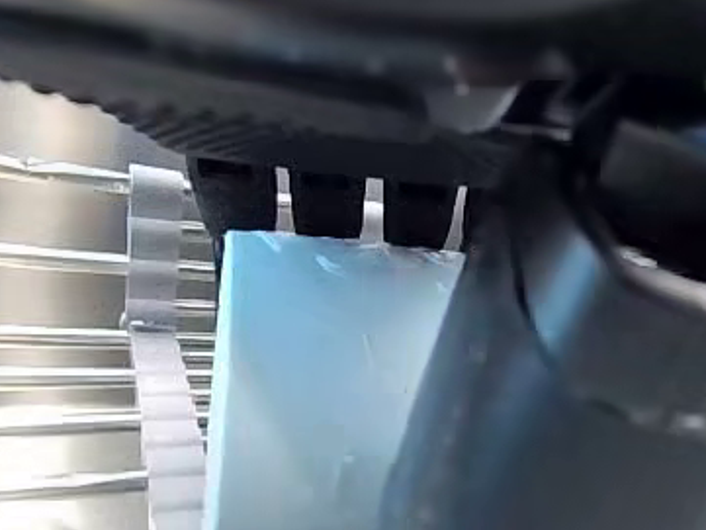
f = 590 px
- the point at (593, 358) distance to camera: 0.047 metres
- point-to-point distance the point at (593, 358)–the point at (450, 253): 0.062 metres
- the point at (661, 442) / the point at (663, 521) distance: 0.009 metres
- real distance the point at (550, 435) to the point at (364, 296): 0.054 metres
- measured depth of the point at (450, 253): 0.109 metres
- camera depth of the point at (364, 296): 0.101 metres
